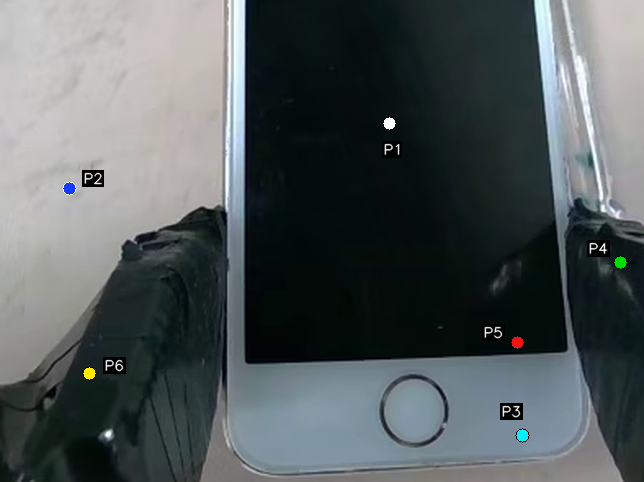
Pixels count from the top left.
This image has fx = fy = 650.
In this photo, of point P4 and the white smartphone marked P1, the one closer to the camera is point P4.
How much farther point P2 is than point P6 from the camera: 52 mm.
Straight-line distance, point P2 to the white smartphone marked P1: 58 mm.
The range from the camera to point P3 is 98 mm.
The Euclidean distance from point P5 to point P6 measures 64 mm.
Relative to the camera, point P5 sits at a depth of 99 mm.
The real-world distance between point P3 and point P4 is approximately 32 mm.
